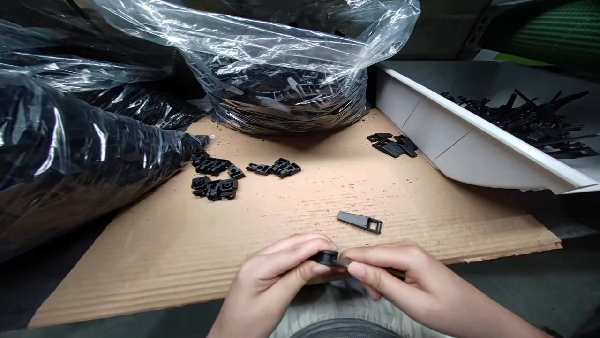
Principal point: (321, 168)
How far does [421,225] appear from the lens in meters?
0.194

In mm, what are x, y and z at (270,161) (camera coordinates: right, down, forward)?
(-89, -17, 261)

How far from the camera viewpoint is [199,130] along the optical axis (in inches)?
12.87

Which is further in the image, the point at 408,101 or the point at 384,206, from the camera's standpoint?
the point at 408,101

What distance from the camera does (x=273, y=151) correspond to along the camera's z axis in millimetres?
287

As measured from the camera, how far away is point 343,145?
0.300 m

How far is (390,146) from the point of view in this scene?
11.26 inches

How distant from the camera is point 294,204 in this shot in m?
0.212

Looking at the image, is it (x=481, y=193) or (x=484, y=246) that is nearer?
(x=484, y=246)

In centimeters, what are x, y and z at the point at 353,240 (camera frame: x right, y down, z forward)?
(3.9, 11.5, 18.0)

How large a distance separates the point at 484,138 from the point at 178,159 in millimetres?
428

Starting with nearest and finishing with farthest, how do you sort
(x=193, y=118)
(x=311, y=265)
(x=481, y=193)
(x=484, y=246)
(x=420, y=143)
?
1. (x=311, y=265)
2. (x=484, y=246)
3. (x=481, y=193)
4. (x=420, y=143)
5. (x=193, y=118)

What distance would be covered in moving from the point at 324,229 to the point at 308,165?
134 mm

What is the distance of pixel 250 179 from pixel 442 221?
28.8 cm

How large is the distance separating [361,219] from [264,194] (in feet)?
0.472

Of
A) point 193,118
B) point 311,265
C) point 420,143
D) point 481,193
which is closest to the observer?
point 311,265

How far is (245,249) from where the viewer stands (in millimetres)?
170

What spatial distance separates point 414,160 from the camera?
0.904 ft

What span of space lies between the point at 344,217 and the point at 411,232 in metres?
0.086

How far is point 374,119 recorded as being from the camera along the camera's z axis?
14.81 inches

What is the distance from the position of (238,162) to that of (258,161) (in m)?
0.036

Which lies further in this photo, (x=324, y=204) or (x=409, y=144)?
(x=409, y=144)

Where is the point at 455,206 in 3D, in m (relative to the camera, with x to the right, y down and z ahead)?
(0.193, 0.072, 0.214)
